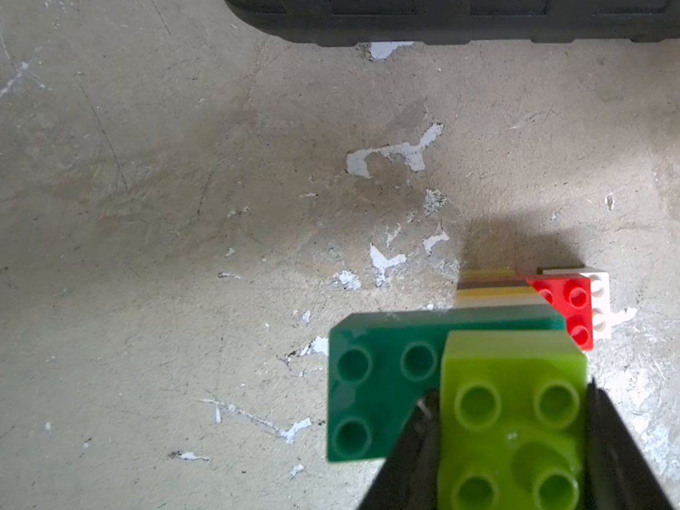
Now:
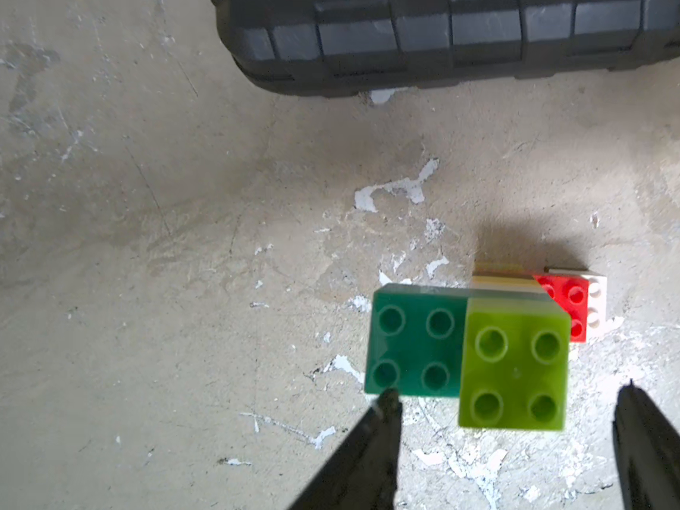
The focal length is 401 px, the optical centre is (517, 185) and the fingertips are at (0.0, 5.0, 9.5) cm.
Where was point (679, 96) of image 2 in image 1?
out of view
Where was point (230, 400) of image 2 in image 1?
[188, 384]
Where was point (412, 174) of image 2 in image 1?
[412, 138]
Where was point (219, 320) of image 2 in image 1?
[180, 291]
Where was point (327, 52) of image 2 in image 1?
out of view
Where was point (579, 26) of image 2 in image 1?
out of view
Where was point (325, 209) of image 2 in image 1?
[312, 172]
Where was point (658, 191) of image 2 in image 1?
[678, 175]
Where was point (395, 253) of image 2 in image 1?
[390, 225]
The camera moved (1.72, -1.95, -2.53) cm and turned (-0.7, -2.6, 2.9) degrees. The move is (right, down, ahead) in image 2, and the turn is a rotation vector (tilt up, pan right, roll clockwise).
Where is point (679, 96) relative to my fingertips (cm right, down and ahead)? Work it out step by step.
Same point in image 1: out of view, so can't triangulate
Estimated depth ≈ 29.4 cm
Right of the camera ≈ 11.9 cm
Down from the camera ≈ -6.1 cm
From the fingertips = (right, down, depth) - fingertips = (11.9, -6.1, 29.4) - (0.0, 5.0, 9.5) = (11.9, -11.1, 19.9) cm
Between the fingers? no
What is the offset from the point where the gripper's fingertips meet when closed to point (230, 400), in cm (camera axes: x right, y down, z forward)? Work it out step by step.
Same point in image 1: (188, 384)
Lens distortion: small, but non-square pixels can throw off triangulation
Estimated depth ≈ 24.9 cm
Right of the camera ≈ -17.8 cm
Down from the camera ≈ 12.5 cm
From the fingertips = (right, down, depth) - fingertips = (-17.8, 12.5, 24.9) - (0.0, 5.0, 9.5) = (-17.8, 7.5, 15.4) cm
Between the fingers? no
